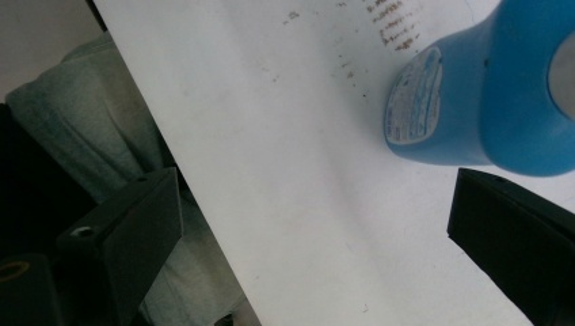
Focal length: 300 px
### Less than 50 mm between the lens and the bottle at pixel (476, 102)?
No.

### Calculate the distance from the bottle at pixel (476, 102) to the spot at (285, 49). No need to be exact.
187 mm.

### For the spot at (137, 143) and the spot at (492, 309), whose distance to the camera is larger?
The spot at (137, 143).

### At what distance from the camera does the spot at (281, 198) appear? No need to be exact.
282 mm.

### What depth does the camera see the spot at (285, 49) at? No need to be exact.
270 mm.

### closer one? the spot at (183, 23) / the spot at (136, 105)
The spot at (183, 23).

### Let me know the depth of the spot at (224, 285). No need to be exact.
405 mm.

